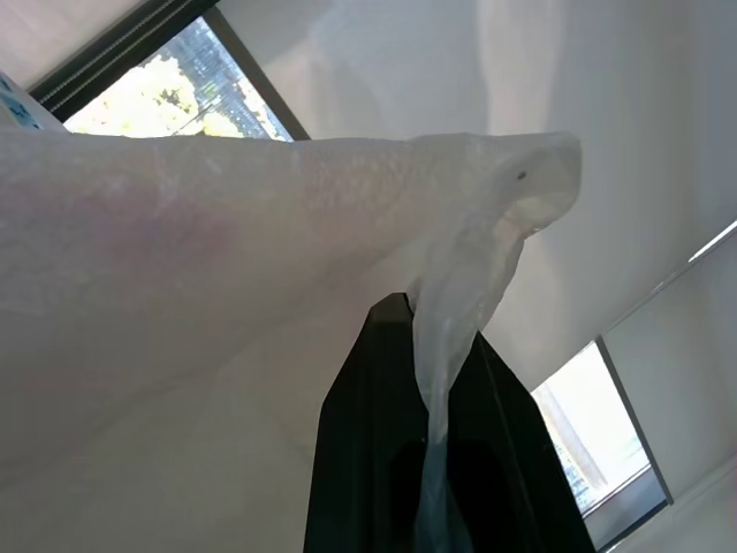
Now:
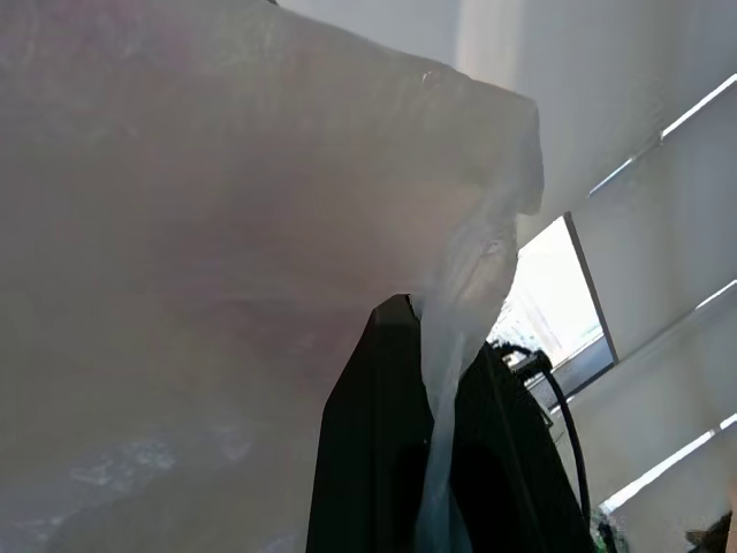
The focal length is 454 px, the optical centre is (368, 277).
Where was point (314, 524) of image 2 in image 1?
on the gripper
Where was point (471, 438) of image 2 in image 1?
on the gripper
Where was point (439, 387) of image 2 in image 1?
on the gripper
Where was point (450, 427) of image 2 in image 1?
on the gripper
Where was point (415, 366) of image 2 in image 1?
on the gripper
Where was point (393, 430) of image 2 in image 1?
on the gripper
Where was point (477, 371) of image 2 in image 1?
on the gripper
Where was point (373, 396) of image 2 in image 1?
on the gripper
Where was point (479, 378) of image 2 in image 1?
on the gripper
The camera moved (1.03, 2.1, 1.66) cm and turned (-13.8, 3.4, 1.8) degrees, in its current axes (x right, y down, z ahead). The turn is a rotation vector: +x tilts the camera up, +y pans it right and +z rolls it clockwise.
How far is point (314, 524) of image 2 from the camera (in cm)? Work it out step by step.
In image 1: it moves with the camera, so can't triangulate
Estimated depth ≈ 5.7 cm
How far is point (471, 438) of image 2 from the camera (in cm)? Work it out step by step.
In image 1: it moves with the camera, so can't triangulate
Estimated depth ≈ 6.2 cm
